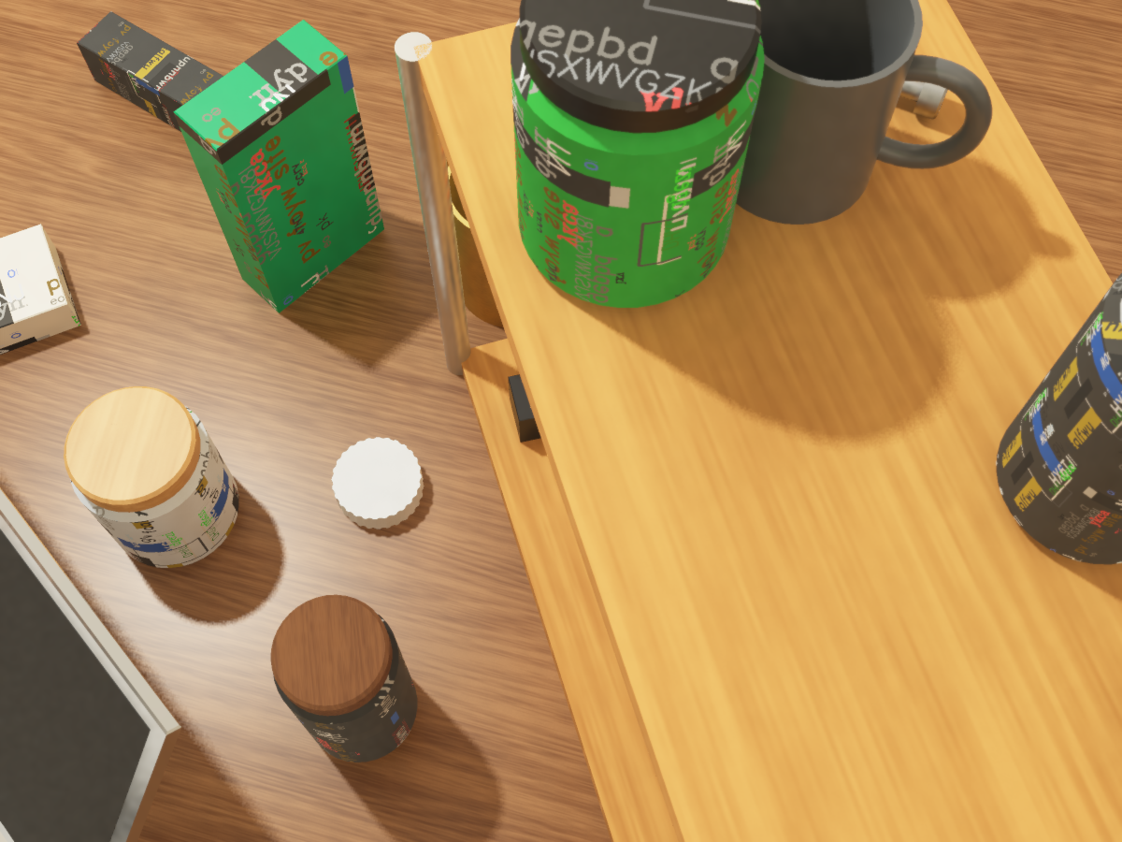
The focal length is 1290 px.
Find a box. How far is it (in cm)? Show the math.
Pixel: (285, 164)
Edges: (209, 200), (364, 136)
Size in pixels = √((364 − 209)² + (200 − 136)²) = 168 px
Physical size ≈ 10.3 cm
Depth = focal length × physical size ÷ size in pixels = 1290 × 10.3 ÷ 168 = 79.1 cm
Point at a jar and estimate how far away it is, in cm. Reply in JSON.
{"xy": [151, 476], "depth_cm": 70.7}
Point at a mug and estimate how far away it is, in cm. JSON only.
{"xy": [842, 121], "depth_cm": 48.1}
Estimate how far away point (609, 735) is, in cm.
73.1
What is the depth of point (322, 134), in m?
0.774
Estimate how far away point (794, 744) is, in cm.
44.7
